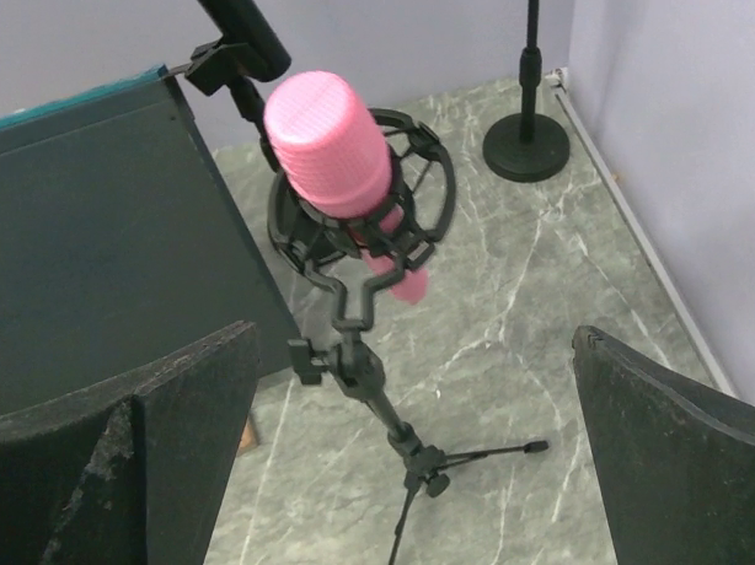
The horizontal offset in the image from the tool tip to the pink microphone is 0.04 m left.
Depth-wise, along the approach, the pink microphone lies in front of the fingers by 0.09 m.
